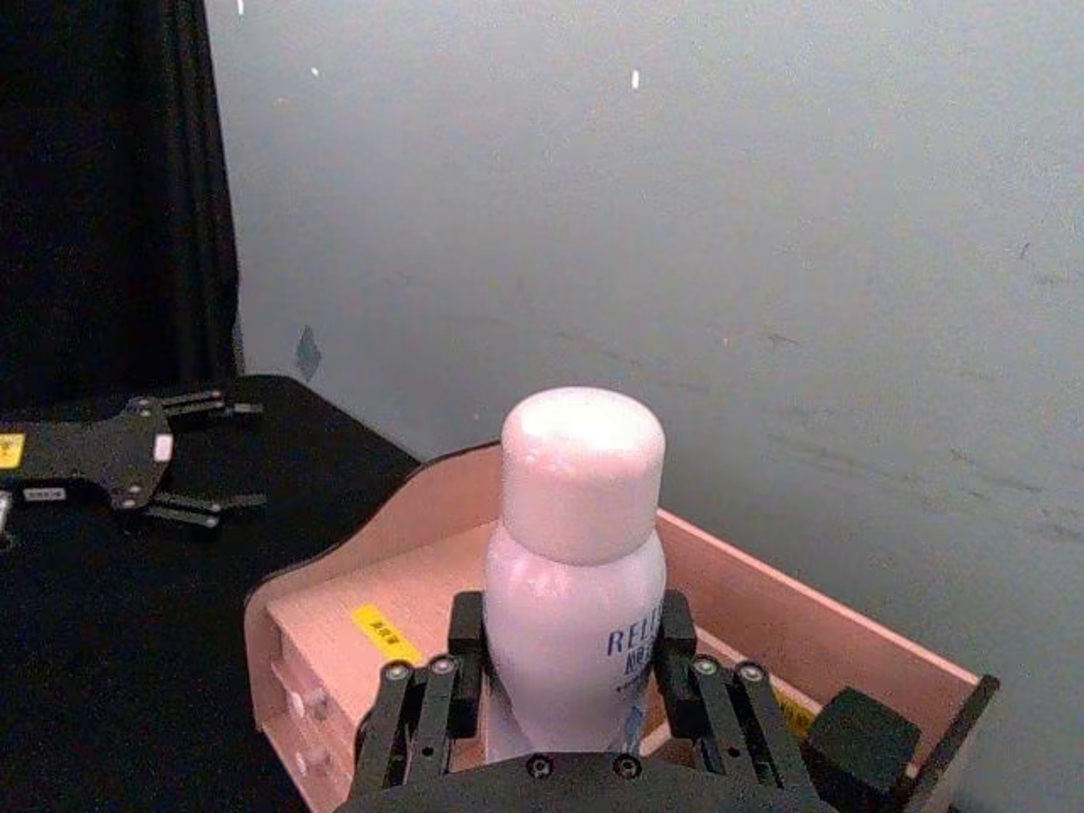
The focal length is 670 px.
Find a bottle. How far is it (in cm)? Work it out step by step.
Pixel: (573, 558)
Edges: (486, 575), (664, 575)
Size in pixels = 664 − 486 = 178 px
Physical size ≈ 3.7 cm
Distance = focal length × physical size ÷ size in pixels = 670 × 3.7 ÷ 178 = 13.9 cm
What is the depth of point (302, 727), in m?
0.35
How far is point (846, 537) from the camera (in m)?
0.39
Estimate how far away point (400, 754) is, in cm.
12.0
